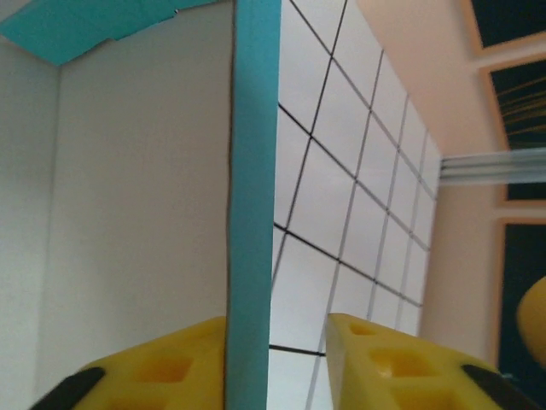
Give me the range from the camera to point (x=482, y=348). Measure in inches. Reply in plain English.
The z-distance from the camera to point (x=482, y=348) is 21.1 in.
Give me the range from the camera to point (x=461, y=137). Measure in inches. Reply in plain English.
The z-distance from the camera to point (x=461, y=137) is 23.2 in.
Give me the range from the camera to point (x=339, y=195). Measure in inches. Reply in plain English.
The z-distance from the camera to point (x=339, y=195) is 14.8 in.
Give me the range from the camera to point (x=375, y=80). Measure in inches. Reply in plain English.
The z-distance from the camera to point (x=375, y=80) is 17.5 in.
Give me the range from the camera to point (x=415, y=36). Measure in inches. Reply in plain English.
The z-distance from the camera to point (x=415, y=36) is 16.7 in.
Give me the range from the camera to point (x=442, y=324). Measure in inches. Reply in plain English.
The z-distance from the camera to point (x=442, y=324) is 22.8 in.
